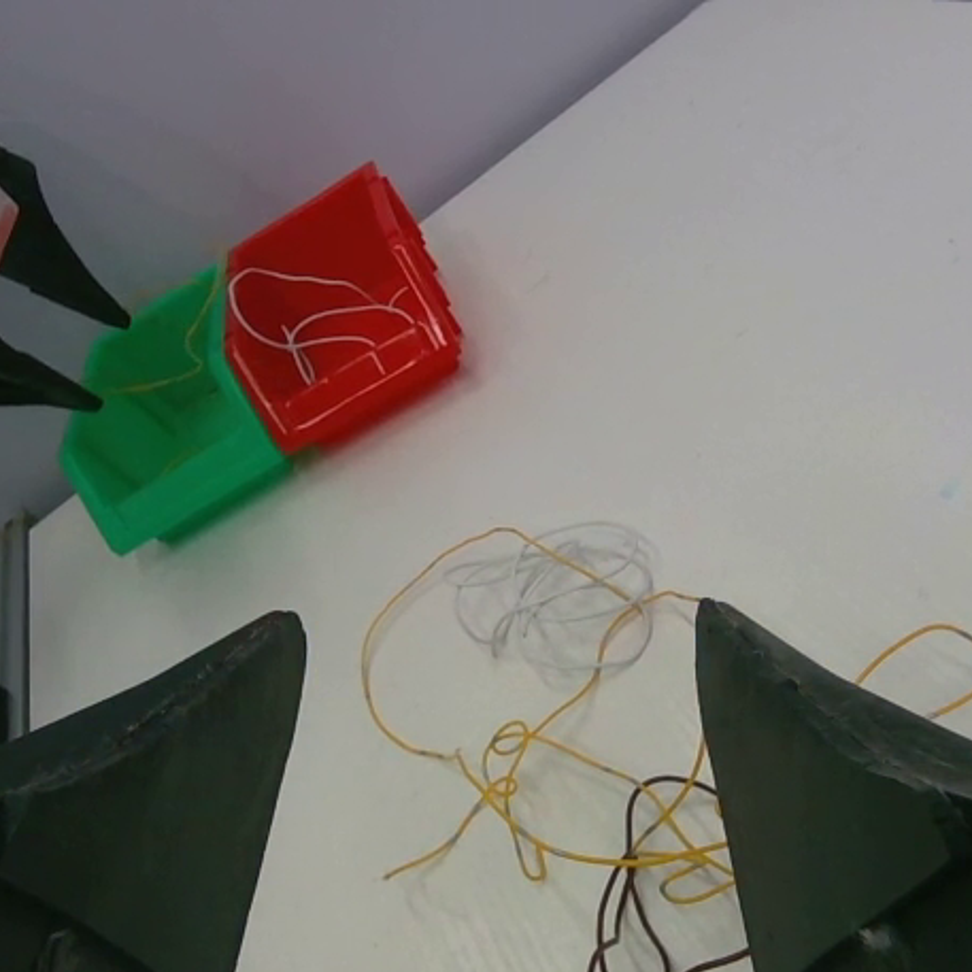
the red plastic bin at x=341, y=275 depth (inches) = 23
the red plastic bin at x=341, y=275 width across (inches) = 5
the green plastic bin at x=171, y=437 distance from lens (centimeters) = 60
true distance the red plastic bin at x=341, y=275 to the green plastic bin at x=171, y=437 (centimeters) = 17
